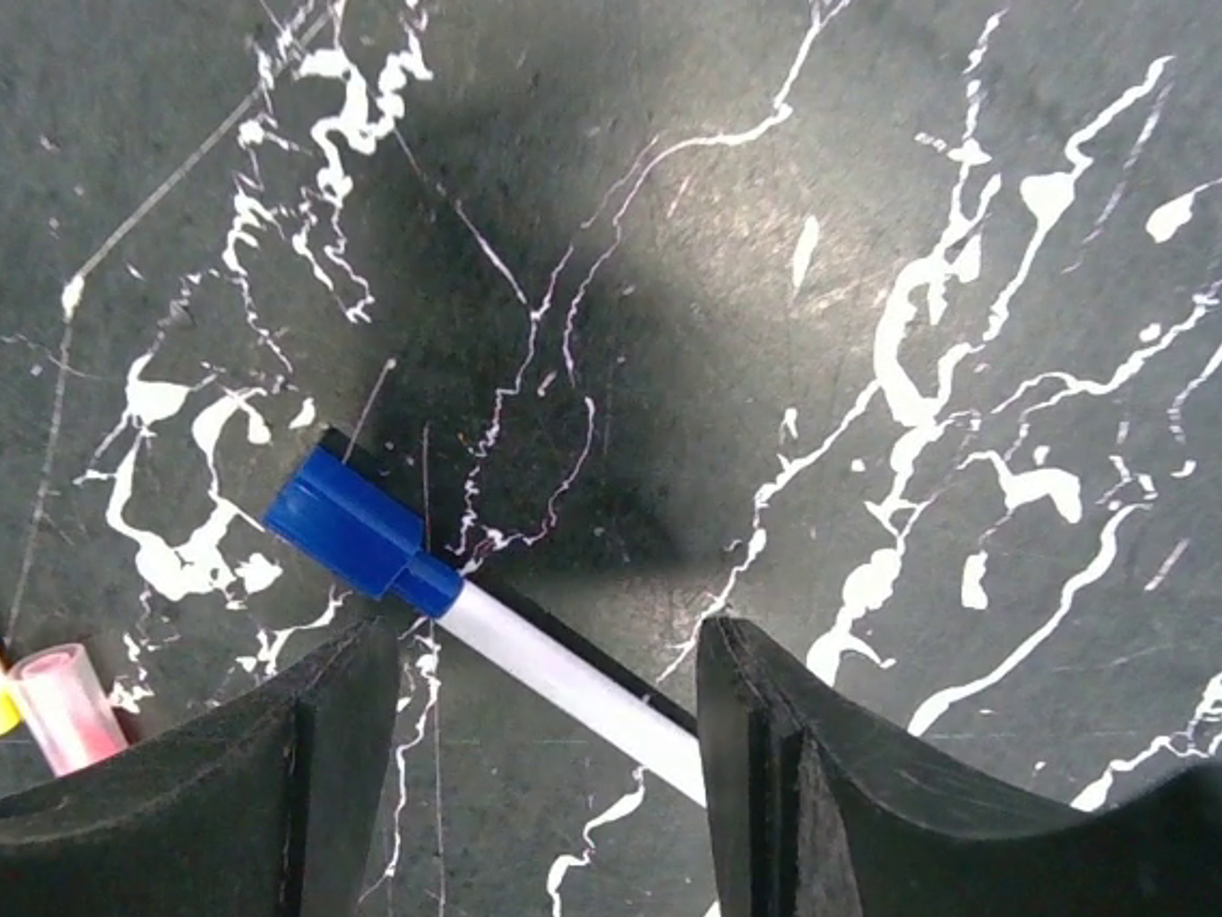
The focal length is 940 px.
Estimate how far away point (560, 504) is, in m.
0.161
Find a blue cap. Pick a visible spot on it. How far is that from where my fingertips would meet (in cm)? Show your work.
Where the fingertips would meet: pixel (545, 634), depth ≈ 14.9 cm
Blue cap: pixel (338, 517), depth ≈ 14.9 cm
Ahead = object depth - fingertip depth = 14.9 - 14.9 = 0.0 cm
Right of the fingertips ≈ -3.3 cm
Down from the fingertips ≈ -1.9 cm
Total distance = sqrt(ahead^2 + right^2 + down^2) = sqrt(0.0^2 + (-3.3)^2 + (-1.9)^2) = 3.8 cm
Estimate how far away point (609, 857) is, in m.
0.190
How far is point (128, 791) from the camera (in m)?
0.078
